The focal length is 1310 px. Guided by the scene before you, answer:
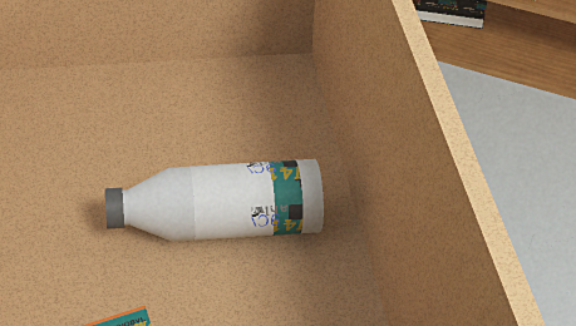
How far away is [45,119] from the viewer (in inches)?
42.64

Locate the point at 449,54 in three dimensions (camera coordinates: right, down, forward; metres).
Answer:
(0.299, -0.201, 2.435)

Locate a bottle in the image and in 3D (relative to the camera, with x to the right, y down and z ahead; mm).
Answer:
(222, 201), at (-47, 28, 942)

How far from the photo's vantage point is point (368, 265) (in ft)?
3.16

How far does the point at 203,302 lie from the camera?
0.93 metres

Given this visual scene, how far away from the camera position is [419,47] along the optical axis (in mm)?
800

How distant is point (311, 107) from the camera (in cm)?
111.1

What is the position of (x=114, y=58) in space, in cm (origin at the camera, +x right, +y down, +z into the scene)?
(-15.3, -9.3, 114.6)

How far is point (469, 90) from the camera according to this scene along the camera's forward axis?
236.9 centimetres

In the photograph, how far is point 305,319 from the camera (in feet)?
3.02

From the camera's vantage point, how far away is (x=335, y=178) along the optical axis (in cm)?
103.9
